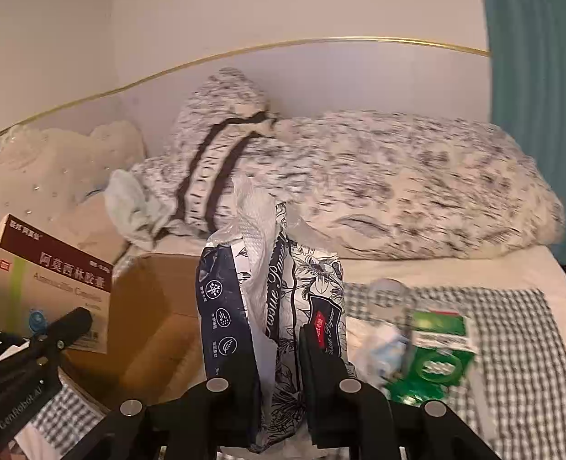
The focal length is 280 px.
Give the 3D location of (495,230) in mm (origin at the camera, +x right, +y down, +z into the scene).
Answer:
(505, -12, 533)

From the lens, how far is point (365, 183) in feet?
2.03

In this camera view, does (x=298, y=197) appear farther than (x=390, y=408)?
Yes

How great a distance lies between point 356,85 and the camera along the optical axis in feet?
3.66

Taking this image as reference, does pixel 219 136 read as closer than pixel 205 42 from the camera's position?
Yes

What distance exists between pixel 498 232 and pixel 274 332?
2.198ft

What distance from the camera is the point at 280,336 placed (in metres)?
0.11

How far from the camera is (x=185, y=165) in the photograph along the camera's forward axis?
27.83 inches

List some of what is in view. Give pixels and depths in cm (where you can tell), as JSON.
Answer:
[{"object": "floral tissue pack", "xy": [274, 317], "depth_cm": 11.1}, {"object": "cardboard box", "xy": [155, 313], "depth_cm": 49.4}, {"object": "green box", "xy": [434, 358], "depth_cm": 30.5}, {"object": "checked cloth", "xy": [521, 363]}]

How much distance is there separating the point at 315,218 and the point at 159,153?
145.2 centimetres

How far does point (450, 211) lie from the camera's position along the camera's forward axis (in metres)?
0.56

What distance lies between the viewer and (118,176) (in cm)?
82.8

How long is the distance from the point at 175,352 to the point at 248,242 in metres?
0.42

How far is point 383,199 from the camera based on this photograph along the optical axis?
60.0 cm

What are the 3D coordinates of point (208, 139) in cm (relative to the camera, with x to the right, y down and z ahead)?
(-19.9, -24.7, 71.2)

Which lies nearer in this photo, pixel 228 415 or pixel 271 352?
pixel 228 415

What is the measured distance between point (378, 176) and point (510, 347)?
1.545ft

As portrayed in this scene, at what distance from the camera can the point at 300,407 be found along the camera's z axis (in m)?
0.10
